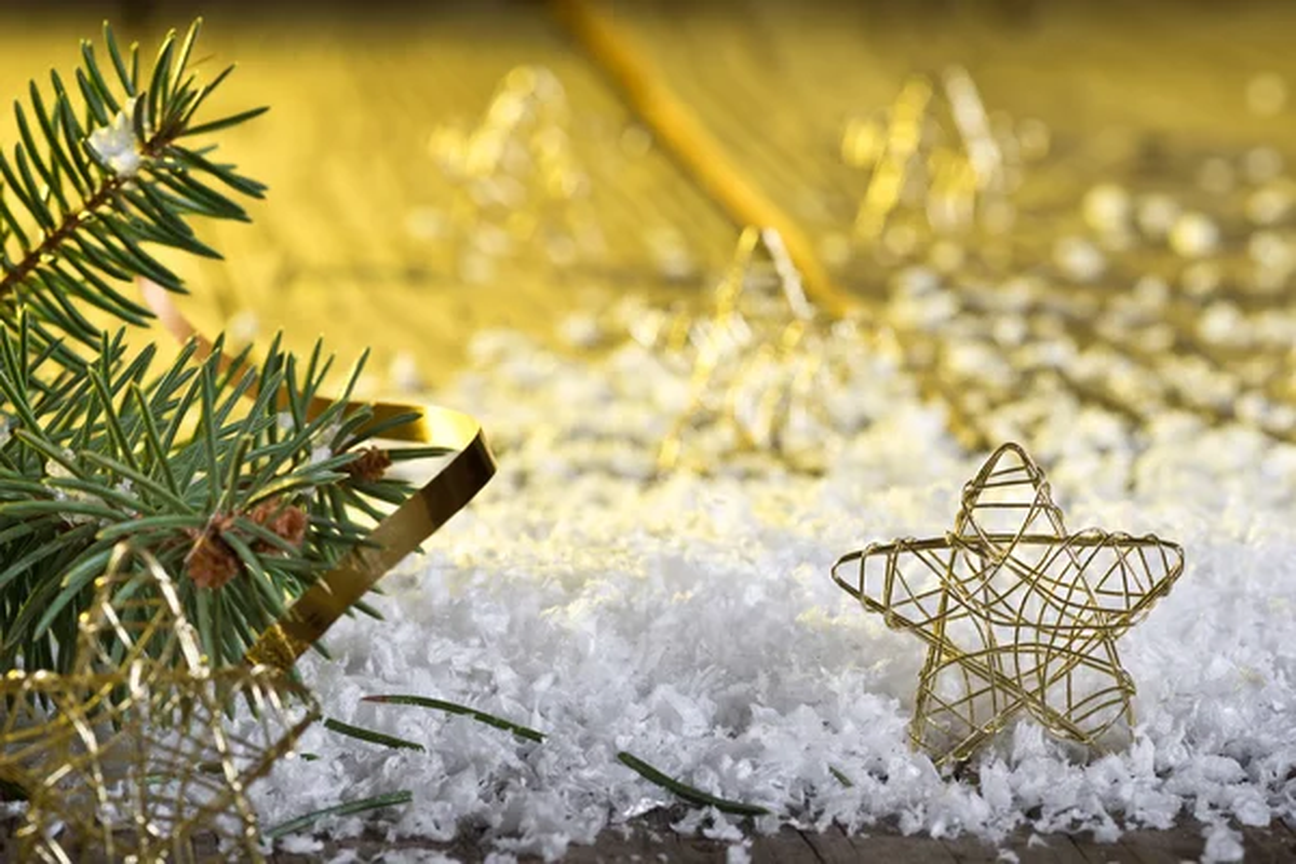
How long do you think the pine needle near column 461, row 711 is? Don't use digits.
two centimetres
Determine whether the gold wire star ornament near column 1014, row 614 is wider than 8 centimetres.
no
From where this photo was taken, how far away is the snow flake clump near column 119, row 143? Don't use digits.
twenty-nine centimetres
